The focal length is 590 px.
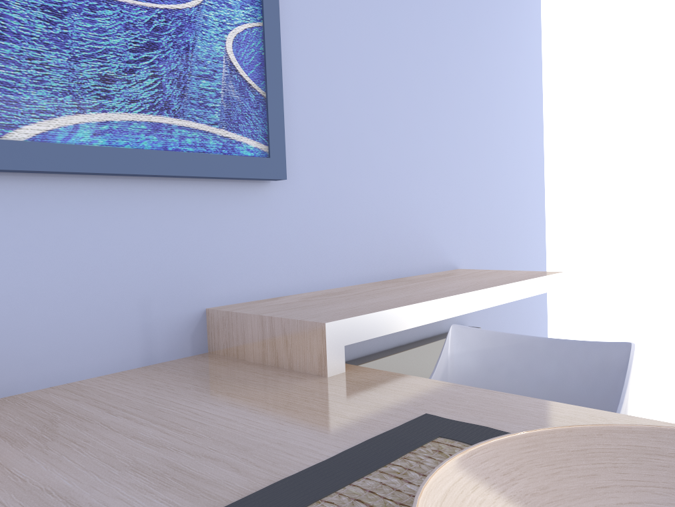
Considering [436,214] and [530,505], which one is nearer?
[530,505]

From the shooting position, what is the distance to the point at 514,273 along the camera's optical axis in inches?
89.1

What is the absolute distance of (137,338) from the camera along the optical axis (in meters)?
1.48

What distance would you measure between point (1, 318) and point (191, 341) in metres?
0.48

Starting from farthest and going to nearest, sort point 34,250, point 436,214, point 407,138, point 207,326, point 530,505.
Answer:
point 436,214 > point 407,138 > point 207,326 > point 34,250 > point 530,505

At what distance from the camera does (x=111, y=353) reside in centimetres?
143

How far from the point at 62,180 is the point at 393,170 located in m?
1.22

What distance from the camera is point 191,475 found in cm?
82

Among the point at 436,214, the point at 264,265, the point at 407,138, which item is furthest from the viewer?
the point at 436,214

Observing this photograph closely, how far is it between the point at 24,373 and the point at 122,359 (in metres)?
0.22

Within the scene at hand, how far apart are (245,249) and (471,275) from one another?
0.95 meters

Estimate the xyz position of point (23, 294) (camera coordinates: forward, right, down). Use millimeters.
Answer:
(1285, -683, 90)

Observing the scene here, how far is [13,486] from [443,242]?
192cm

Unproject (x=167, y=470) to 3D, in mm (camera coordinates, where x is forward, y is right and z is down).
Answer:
(844, -243, 309)

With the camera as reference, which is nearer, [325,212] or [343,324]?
[343,324]

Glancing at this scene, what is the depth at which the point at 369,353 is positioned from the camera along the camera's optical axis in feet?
7.00

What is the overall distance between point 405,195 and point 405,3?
0.74 metres

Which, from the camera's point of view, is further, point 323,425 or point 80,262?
point 80,262

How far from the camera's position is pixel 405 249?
2284 millimetres

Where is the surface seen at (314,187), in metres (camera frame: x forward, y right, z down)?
(1.93, -0.07, -0.21)

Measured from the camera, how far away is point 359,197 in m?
2.09

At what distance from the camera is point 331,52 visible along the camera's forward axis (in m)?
1.98

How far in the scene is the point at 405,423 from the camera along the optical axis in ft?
3.24
